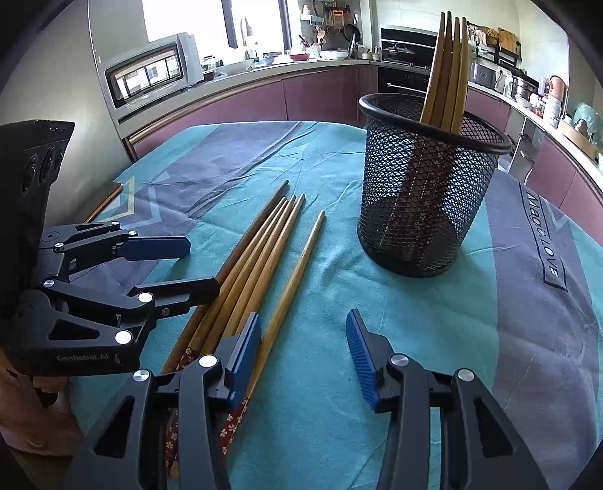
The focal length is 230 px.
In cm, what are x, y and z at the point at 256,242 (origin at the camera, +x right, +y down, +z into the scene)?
(-3.4, -1.4, 16.6)

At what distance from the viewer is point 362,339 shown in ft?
0.311

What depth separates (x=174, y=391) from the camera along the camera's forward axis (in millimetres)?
60

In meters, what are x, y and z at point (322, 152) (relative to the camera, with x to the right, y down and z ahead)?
(0.023, -0.127, 0.252)

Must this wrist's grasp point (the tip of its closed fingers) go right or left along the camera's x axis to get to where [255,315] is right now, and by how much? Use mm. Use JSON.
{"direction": "left", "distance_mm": 25}

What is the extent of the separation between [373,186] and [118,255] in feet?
0.581

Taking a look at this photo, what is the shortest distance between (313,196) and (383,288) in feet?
0.349

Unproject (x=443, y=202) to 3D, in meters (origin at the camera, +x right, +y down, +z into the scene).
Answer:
(0.069, -0.028, 0.096)

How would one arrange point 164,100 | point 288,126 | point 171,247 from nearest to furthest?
1. point 171,247
2. point 288,126
3. point 164,100

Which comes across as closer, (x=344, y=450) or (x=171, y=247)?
(x=344, y=450)

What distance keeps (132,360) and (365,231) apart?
0.500 ft

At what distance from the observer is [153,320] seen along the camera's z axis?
3.73 inches

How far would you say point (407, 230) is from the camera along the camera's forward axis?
0.120m

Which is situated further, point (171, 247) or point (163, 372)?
point (171, 247)

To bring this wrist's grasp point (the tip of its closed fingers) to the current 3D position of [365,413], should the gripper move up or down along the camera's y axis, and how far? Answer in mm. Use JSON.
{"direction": "down", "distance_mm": 38}

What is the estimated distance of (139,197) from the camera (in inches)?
9.66

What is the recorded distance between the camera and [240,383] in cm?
7.4

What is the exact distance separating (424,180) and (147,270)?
0.204m

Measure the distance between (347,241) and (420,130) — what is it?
10.0 centimetres

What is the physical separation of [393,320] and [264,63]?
1774 millimetres

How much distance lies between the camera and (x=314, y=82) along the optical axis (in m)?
1.012

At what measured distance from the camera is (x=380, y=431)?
85mm

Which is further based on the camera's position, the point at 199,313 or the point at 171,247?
the point at 171,247

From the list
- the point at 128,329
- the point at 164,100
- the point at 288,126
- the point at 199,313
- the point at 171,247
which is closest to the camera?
the point at 128,329

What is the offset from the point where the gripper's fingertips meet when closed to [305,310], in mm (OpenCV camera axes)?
(1, -8, 4)

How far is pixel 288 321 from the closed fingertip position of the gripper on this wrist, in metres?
0.009

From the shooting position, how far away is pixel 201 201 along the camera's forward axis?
0.213 meters
